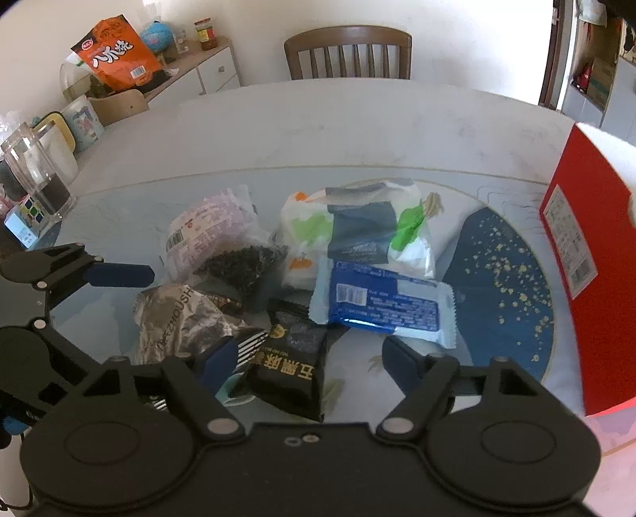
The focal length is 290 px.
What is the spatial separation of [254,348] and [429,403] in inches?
5.10

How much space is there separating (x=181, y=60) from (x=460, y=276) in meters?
1.180

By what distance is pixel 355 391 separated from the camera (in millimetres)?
171

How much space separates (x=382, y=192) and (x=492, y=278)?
11.1cm

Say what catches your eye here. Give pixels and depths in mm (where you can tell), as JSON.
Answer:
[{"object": "red box", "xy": [572, 255]}, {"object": "counter", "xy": [358, 131], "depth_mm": 342}]

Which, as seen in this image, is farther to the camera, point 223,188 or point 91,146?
point 91,146

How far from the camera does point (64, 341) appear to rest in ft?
0.337

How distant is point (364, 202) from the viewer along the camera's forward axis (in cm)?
20.0

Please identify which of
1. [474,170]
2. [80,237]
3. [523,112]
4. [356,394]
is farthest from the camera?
[523,112]

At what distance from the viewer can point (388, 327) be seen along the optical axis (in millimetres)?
172

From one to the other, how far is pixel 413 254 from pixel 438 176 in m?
0.134

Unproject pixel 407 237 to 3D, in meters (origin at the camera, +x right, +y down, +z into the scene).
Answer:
(0.065, -0.023, 0.192)

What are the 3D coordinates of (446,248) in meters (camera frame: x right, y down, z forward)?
(0.110, -0.019, 0.224)

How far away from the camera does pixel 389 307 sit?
17.7cm

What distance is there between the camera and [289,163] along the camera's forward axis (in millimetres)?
317

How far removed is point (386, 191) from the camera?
0.672 ft

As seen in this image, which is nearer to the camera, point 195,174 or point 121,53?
point 195,174

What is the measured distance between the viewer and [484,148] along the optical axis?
30.1 centimetres
